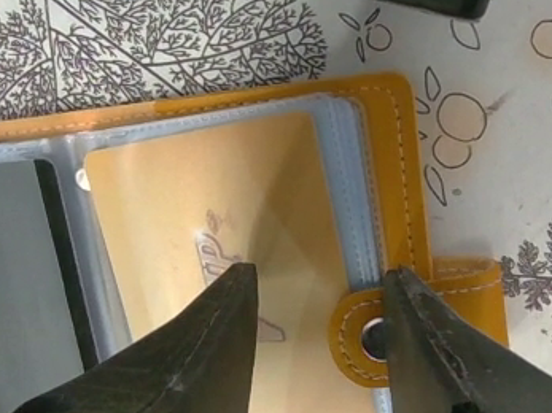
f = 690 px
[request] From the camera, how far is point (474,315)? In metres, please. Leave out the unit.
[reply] 0.150
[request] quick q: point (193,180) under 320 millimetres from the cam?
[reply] yep
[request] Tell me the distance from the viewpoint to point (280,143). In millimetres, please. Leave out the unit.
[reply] 151
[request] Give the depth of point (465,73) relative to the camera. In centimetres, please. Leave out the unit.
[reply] 14.3
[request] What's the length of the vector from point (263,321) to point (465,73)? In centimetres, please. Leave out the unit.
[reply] 7.1
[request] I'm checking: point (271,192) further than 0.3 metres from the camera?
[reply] nope
